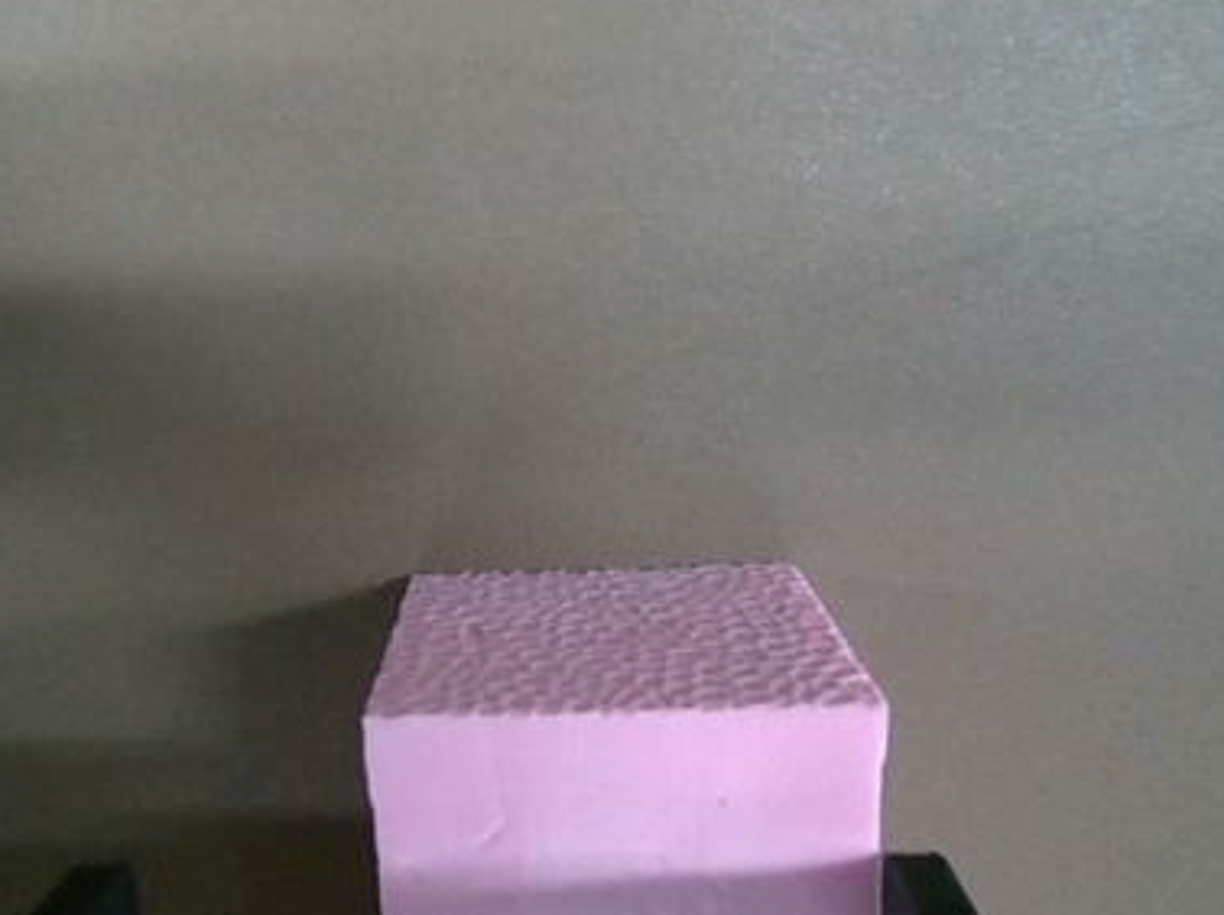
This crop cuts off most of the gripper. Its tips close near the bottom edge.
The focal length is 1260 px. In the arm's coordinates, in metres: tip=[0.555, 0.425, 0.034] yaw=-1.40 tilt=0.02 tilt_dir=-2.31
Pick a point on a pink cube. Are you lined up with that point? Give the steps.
Pink cube: at (621, 893)
Where the gripper would land: (512, 880)
Error right in the picture ≈ 0.014 m
Error up in the picture ≈ 0.010 m
Picture right, in the arm's axes = (cos(yaw), sin(yaw)) = (cos(-1.40), sin(-1.40)) = (0.170, -0.985)
Picture up, in the arm's axes = (-sin(yaw), cos(yaw)) = (0.985, 0.170)
Move = error right * picture right + error up * picture up = 0.014 * (0.170, -0.985) + 0.010 * (0.985, 0.170) = (0.012, -0.012) m
Target = tip + move = (0.555, 0.425) + (0.012, -0.012) = (0.567, 0.413) m
Length of the move = sqrt(0.012^2 + (-0.012)^2) = 0.017 m
Lined up (within 0.02 m)? 0.017 < 0.02, so yes
